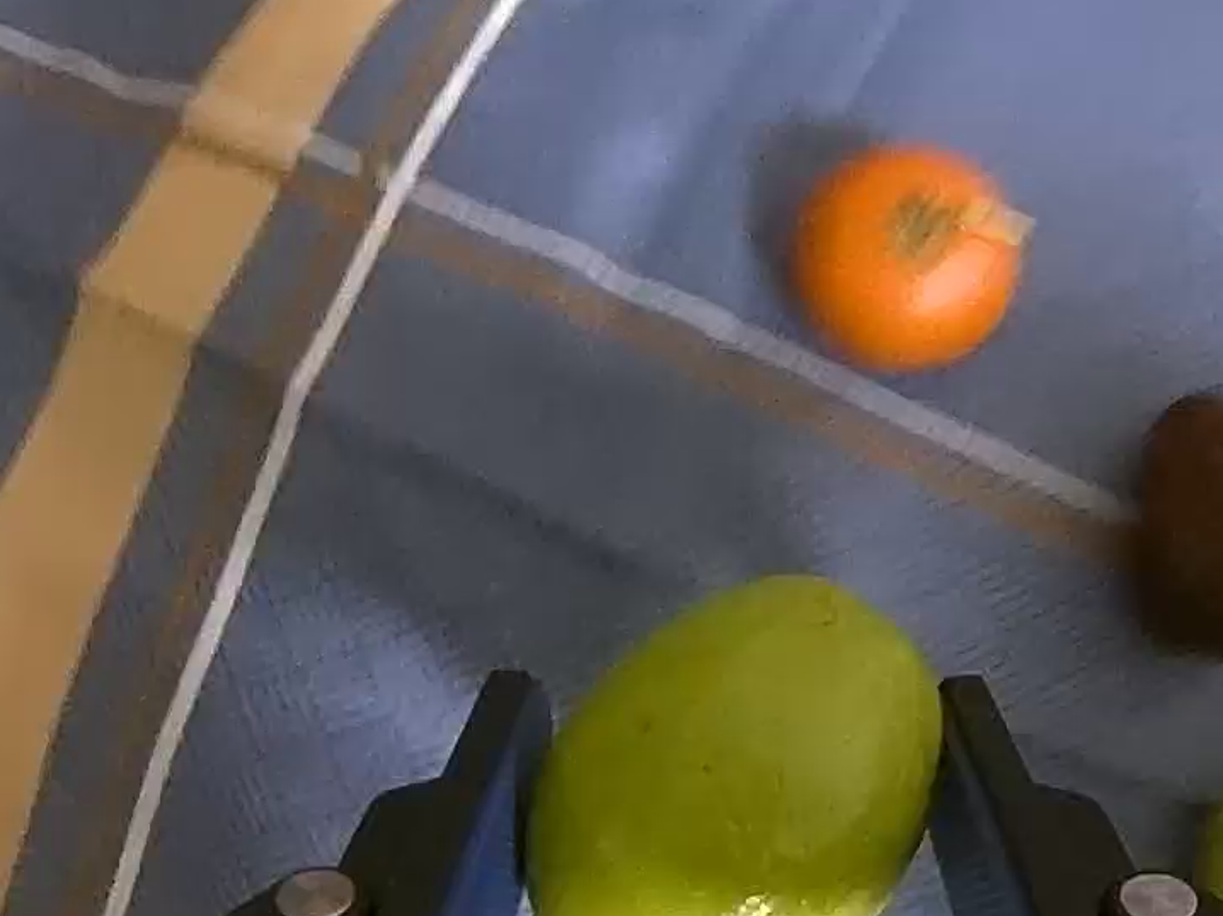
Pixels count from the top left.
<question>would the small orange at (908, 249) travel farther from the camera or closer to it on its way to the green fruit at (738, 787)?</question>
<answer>closer</answer>
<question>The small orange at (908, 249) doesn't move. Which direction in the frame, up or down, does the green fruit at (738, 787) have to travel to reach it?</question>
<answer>up</answer>
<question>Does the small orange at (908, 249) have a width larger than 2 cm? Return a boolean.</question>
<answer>true</answer>
